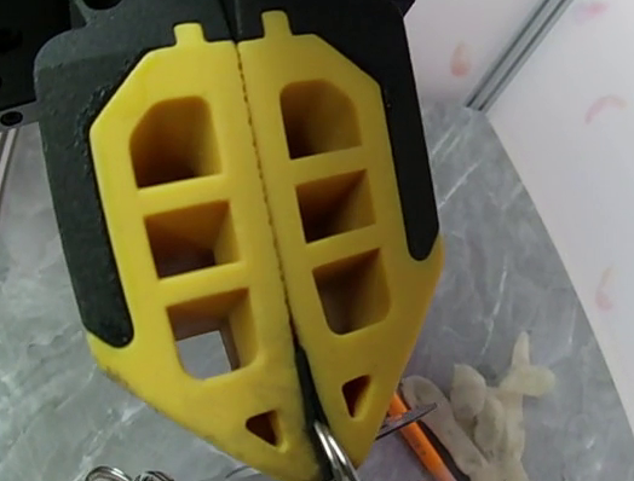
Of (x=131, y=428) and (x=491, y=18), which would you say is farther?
(x=491, y=18)

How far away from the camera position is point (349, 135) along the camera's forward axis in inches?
2.73

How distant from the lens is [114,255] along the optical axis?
0.185 ft

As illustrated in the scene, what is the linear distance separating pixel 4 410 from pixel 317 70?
0.371 meters

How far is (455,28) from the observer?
74.9cm

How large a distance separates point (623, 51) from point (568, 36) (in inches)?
4.64

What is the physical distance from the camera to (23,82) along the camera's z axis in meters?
0.077

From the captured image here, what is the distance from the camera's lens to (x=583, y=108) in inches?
26.68

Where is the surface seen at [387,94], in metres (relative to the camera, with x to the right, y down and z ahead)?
(0.010, -0.020, 0.069)

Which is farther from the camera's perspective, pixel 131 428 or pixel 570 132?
pixel 570 132

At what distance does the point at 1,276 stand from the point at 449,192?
1.780ft

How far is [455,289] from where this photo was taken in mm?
562

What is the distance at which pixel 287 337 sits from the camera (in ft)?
0.211

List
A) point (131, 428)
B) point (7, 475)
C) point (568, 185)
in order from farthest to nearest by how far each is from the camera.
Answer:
1. point (568, 185)
2. point (131, 428)
3. point (7, 475)

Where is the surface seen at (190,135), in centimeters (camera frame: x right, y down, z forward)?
(-1.7, -1.3, 6.4)

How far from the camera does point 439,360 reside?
19.40 inches

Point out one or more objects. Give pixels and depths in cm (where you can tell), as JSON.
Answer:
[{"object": "orange pen-like stick", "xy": [420, 439], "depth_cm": 41.6}, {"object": "small silver ring", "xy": [344, 475]}]

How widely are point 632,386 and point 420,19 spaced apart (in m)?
0.618
